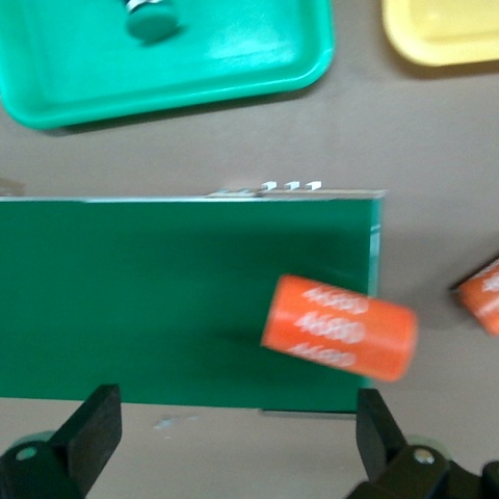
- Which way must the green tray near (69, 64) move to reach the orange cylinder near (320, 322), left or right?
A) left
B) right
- B
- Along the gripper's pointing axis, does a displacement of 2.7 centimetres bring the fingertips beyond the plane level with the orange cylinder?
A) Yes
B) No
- B
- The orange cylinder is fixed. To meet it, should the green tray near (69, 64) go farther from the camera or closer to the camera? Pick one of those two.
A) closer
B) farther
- A
